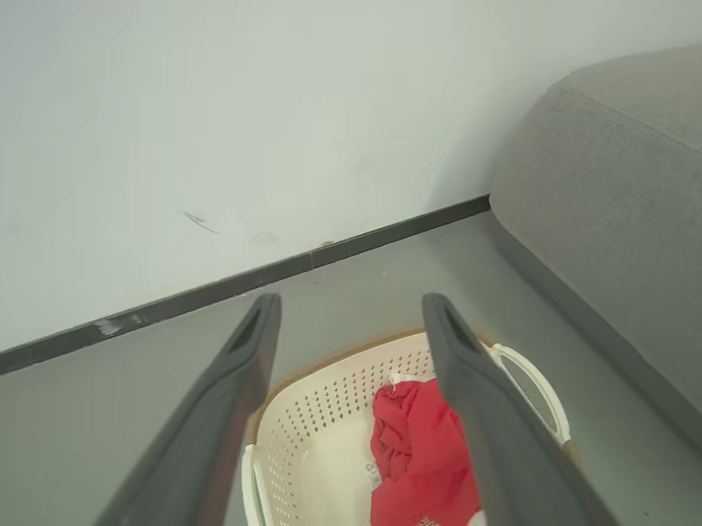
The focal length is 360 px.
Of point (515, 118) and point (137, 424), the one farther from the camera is point (515, 118).
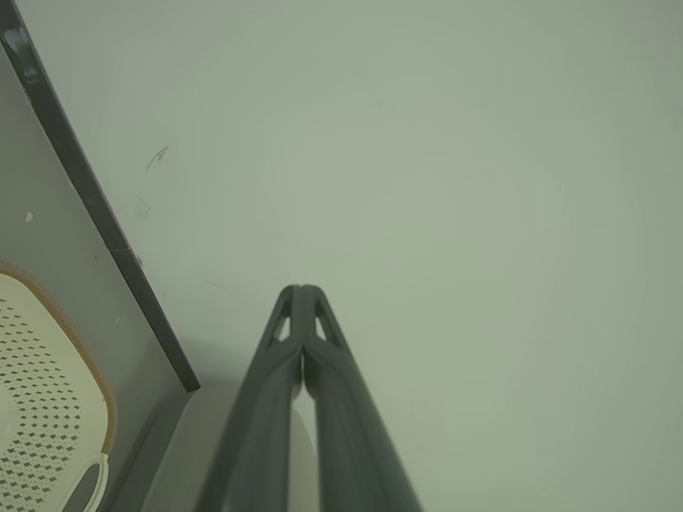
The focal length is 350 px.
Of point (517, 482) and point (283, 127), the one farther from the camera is point (517, 482).
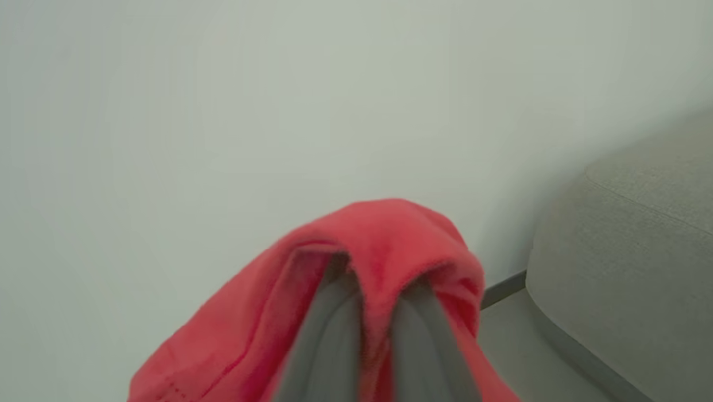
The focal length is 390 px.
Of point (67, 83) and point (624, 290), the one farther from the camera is point (624, 290).
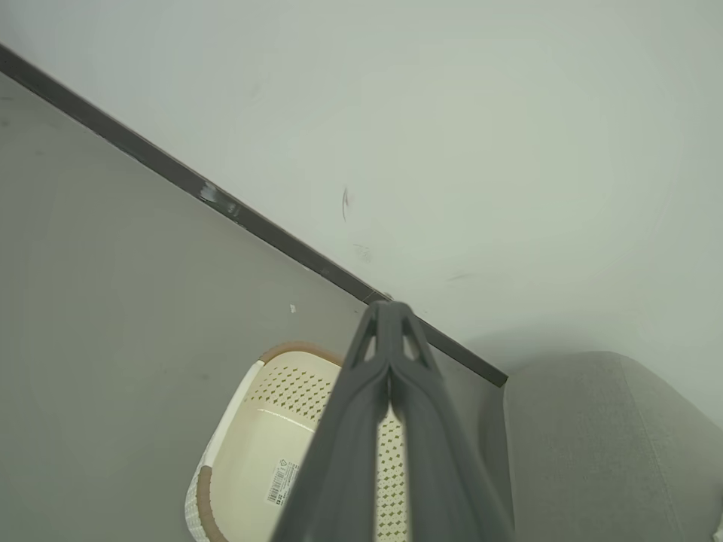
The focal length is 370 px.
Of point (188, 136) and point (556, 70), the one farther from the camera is point (188, 136).
